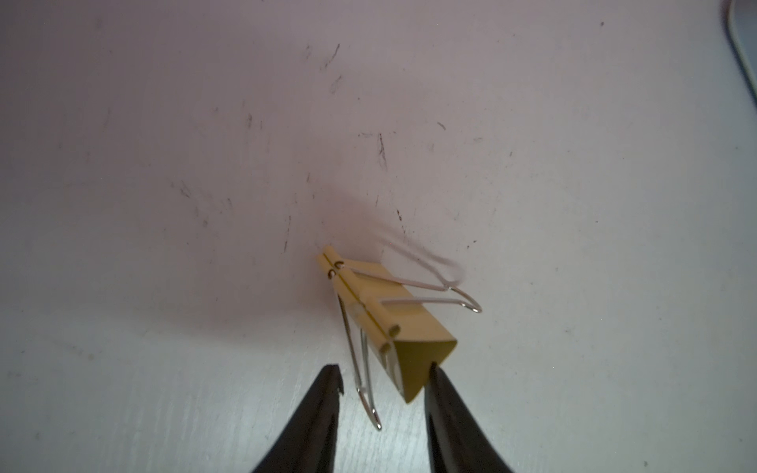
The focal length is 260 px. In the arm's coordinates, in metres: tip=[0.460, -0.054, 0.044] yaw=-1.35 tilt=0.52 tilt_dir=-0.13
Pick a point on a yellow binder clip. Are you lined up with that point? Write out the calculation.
Yellow binder clip: pixel (408, 339)
Where the gripper would land: (367, 347)
Gap right in the picture ≈ 0.009 m
Gap up in the picture ≈ 0.016 m
Picture right, in the arm's axes = (cos(yaw), sin(yaw)) = (cos(-1.35), sin(-1.35)) = (0.219, -0.976)
Picture up, in the arm's axes = (-sin(yaw), cos(yaw)) = (0.976, 0.219)
Move = gap right * picture right + gap up * picture up = 0.009 * (0.219, -0.976) + 0.016 * (0.976, 0.219) = (0.018, -0.005) m
Goal = tip + move = (0.460, -0.054) + (0.018, -0.005) = (0.478, -0.059) m
Length of the move = sqrt(0.018^2 + (-0.005)^2) = 0.019 m
Lined up (within 0.02 m)? 0.019 < 0.02, so yes
